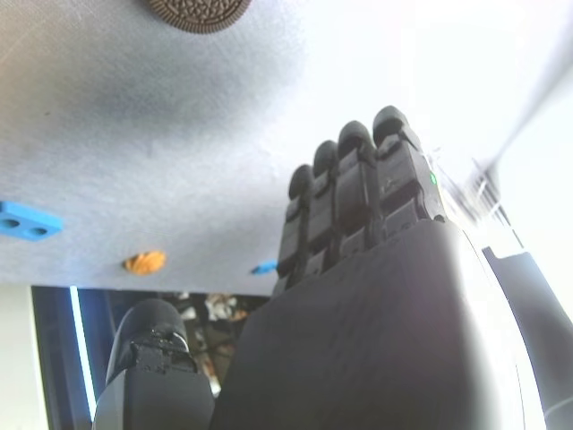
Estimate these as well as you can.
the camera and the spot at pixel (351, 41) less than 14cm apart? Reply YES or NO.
NO.
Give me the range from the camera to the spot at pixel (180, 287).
The spot at pixel (180, 287) sits about 50.1cm away.
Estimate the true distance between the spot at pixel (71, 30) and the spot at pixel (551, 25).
41.0cm
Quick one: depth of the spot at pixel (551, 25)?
Depth: 29.3cm.
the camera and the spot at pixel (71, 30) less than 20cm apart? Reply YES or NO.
YES.
